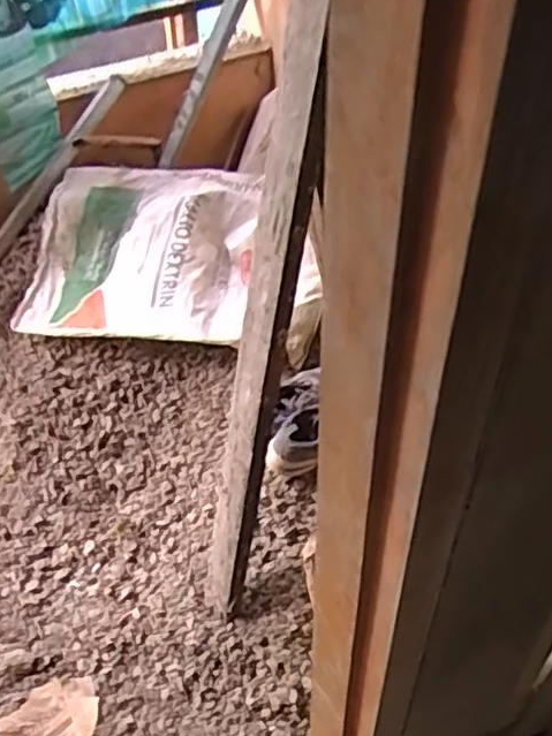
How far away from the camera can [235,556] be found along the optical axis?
4.207 feet

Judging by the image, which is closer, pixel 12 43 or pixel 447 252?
pixel 447 252

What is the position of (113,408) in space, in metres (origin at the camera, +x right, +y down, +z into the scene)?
(-0.399, 0.111, 1.709)

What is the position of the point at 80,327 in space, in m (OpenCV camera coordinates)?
(-0.461, -0.079, 1.671)

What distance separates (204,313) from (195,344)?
0.098 m

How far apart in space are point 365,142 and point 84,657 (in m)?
1.445

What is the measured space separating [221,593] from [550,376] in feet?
3.536

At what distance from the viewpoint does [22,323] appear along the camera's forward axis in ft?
5.773

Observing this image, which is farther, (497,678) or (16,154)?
(16,154)

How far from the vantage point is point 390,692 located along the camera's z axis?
23.53 inches

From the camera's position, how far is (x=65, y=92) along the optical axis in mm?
2019

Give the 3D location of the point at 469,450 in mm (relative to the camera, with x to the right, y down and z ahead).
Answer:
(113, 52, 417)

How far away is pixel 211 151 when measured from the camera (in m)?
2.060

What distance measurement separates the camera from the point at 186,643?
1.377 m

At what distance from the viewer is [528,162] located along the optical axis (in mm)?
311

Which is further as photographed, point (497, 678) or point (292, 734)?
point (292, 734)

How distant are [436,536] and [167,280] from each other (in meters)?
1.230

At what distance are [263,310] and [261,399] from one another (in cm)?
14.3

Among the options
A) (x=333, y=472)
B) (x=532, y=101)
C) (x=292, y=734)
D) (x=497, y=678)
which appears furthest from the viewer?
(x=292, y=734)

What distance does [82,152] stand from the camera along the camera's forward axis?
1.842m

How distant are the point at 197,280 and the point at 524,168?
1.331 metres

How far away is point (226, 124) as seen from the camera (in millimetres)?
2037

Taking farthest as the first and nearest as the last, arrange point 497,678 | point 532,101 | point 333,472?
point 497,678 → point 333,472 → point 532,101
